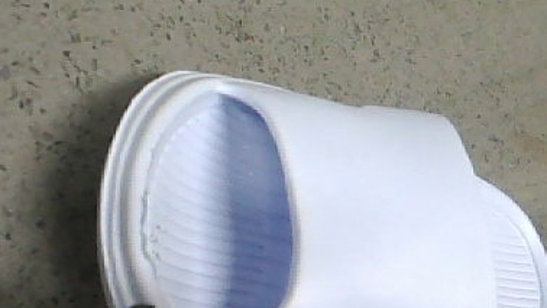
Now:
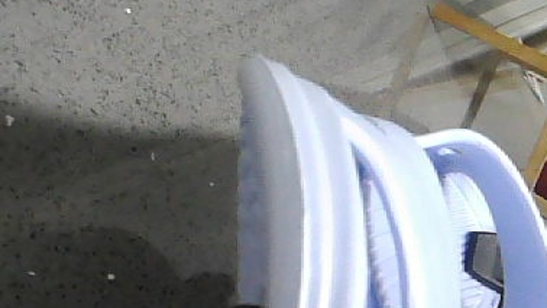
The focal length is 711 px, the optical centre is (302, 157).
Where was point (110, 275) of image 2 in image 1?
hidden
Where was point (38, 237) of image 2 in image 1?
hidden
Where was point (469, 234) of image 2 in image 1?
out of view
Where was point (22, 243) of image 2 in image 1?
hidden
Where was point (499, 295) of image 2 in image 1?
out of view
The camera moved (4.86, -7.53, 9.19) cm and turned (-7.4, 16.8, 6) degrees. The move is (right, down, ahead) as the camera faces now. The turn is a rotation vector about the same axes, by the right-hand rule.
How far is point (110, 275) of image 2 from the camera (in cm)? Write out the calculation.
Match in image 1: hidden, so can't triangulate
Depth ≈ 27.7 cm
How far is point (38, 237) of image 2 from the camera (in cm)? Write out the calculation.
Match in image 1: hidden, so can't triangulate
Depth ≈ 25.2 cm
